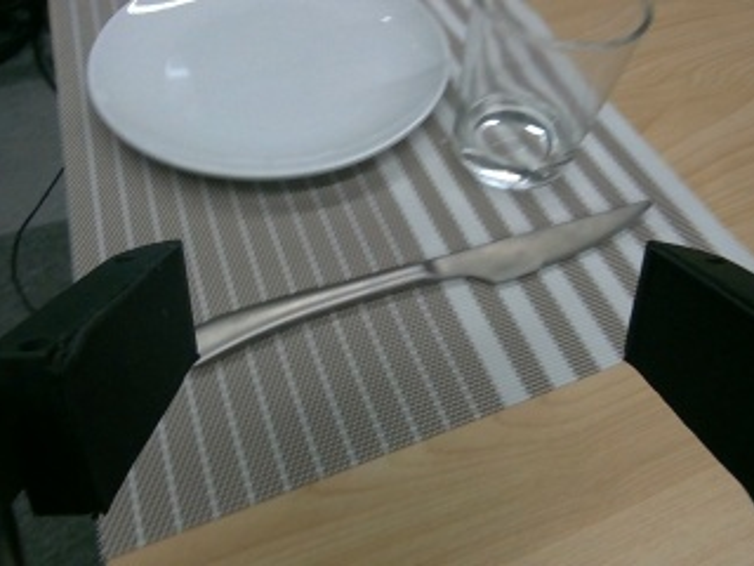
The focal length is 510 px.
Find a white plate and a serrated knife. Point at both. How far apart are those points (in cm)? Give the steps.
White plate: at (255, 88), depth ~ 29.2 cm
Serrated knife: at (514, 255), depth ~ 23.4 cm
Gap across the image ~ 16.6 cm
Depth gap = 29.2 - 23.4 = 5.8 cm
Straight-line distance = sqrt(gap across the image**2 + depth gap**2) = sqrt(16.6**2 + 5.8**2) = 17.6 cm
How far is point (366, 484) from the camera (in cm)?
18.4
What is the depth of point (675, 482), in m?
0.188
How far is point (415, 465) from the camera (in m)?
0.188
